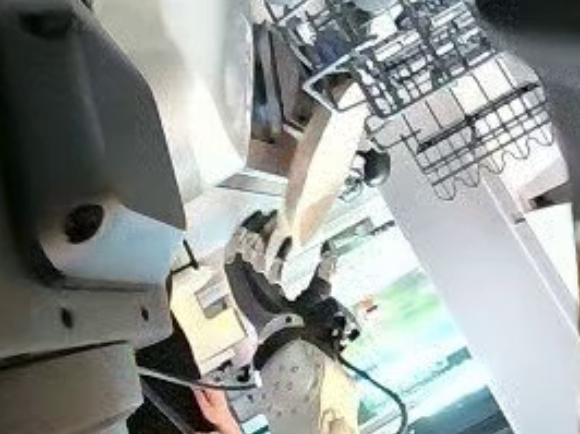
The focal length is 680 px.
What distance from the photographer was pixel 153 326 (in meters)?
0.15

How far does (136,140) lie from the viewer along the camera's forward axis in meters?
0.13

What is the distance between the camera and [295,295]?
0.58m

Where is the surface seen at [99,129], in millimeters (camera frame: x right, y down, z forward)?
(-30, -14, 110)

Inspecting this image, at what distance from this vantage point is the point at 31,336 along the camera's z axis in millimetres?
101

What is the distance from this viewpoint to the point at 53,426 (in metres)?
0.10

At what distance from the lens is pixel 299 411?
1.610 ft

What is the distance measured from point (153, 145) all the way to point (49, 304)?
46 mm

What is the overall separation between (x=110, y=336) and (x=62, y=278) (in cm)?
2.0

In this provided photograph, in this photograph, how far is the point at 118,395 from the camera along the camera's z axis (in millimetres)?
124

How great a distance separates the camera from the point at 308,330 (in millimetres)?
528

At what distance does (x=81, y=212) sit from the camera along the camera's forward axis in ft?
0.35

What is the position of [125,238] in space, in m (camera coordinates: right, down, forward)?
(-0.028, 0.003, 0.118)

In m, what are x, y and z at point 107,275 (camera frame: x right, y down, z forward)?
(-0.031, 0.010, 0.122)
